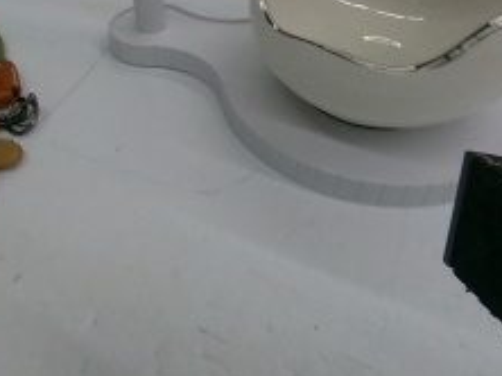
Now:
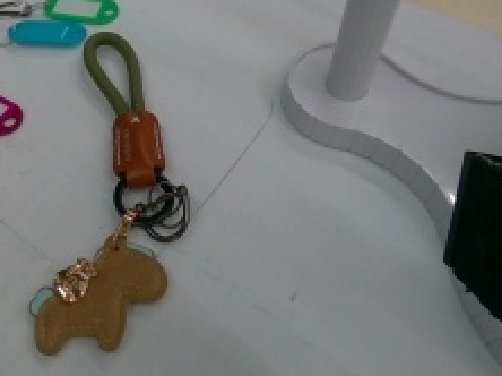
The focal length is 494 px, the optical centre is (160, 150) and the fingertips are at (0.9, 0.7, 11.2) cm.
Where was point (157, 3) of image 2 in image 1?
[17, 6]
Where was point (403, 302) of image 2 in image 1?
[194, 139]
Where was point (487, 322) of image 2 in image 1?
[251, 137]
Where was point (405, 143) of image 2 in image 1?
[191, 49]
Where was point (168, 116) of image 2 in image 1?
[24, 67]
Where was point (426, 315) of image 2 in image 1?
[209, 143]
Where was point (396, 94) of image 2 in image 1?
[185, 25]
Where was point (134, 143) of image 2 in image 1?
out of view
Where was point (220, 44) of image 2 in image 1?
[64, 22]
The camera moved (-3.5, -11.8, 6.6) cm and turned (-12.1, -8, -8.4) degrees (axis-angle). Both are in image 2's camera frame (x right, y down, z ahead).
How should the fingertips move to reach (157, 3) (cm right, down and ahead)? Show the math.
Same point in image 1: (17, 6)
Lens distortion: small
Corrected for the turn = (17, 6) rotated by (12.1, 8, 8.4) degrees = (111, -126)
Disparity in y = -126 - 3 = -129 px
Pixels from centre = -126 - 150 = -276 px
Depth = (focal length × move down - pixels from centre × move ahead) / disparity = (494 × (-11.8) - (-276) × 6.6) / (-129) = (-5829.2 - (-1821.6)) / (-129) = -4007.6 / (-129) = 31.1 cm
Right of the camera = (x - centre x) × depth / focal length = (157 - 160) × 31.1 / 494 = -0.2 cm
Down from the camera = (y - centre y) × depth / focal length = (3 - 150) × 31.1 / 494 = -9.3 cm
From the fingertips = (right, down, depth) - fingertips = (-0.2, -9.3, 31.1) - (0.9, 0.7, 11.2) = (-1.1, -10.0, 19.9) cm
Is that point where the fingertips would close? no
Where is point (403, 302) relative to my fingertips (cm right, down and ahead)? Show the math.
Same point in image 1: (194, 139)
Lens distortion: small
Corrected for the turn = (194, 139) rotated by (12.1, 8, 8.4) degrees = (276, 42)
Disparity in y = 42 - 302 = -260 px
Pixels from centre = 42 - 150 = -108 px
Depth = (focal length × move down - pixels from centre × move ahead) / disparity = (494 × (-11.8) - (-108) × 6.6) / (-260) = (-5829.2 - (-712.8)) / (-260) = -5116.4 / (-260) = 19.7 cm
Right of the camera = (x - centre x) × depth / focal length = (403 - 160) × 19.7 / 494 = 9.7 cm
Down from the camera = (y - centre y) × depth / focal length = (302 - 150) × 19.7 / 494 = 6.1 cm
From the fingertips = (right, down, depth) - fingertips = (9.7, 6.1, 19.7) - (0.9, 0.7, 11.2) = (8.8, 5.4, 8.5) cm
Is that point where the fingertips would close? no
